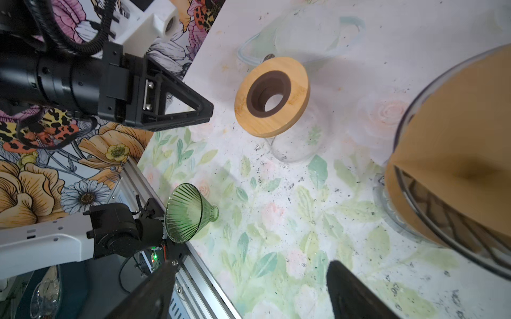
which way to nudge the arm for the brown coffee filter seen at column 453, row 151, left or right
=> Right.
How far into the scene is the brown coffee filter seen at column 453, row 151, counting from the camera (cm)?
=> 11.5 centimetres.
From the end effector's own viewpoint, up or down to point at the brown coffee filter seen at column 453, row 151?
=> Up.
